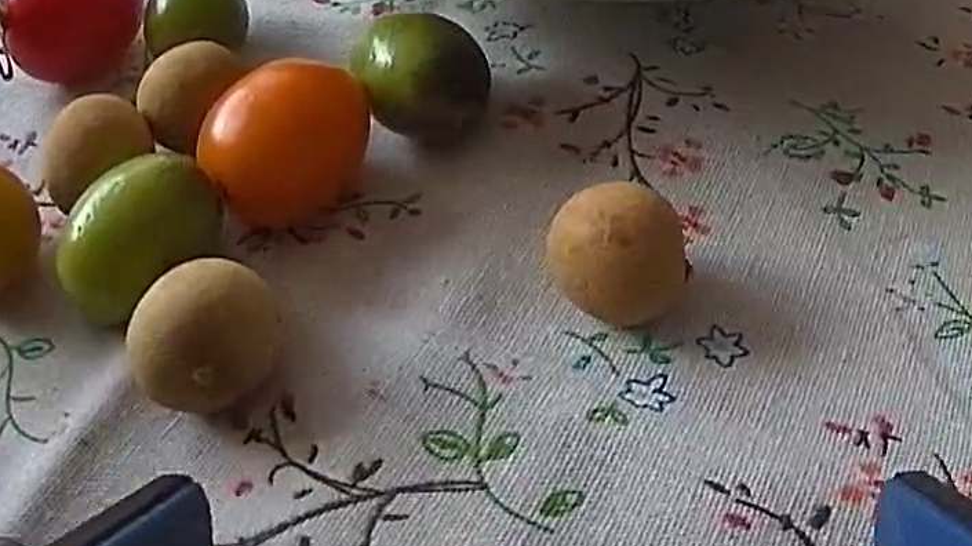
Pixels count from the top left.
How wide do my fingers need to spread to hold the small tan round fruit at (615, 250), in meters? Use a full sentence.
Edge to edge, the small tan round fruit at (615, 250) spans 0.024 m.

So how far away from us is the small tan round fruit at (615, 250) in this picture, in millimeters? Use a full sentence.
The depth of the small tan round fruit at (615, 250) is 173 mm.

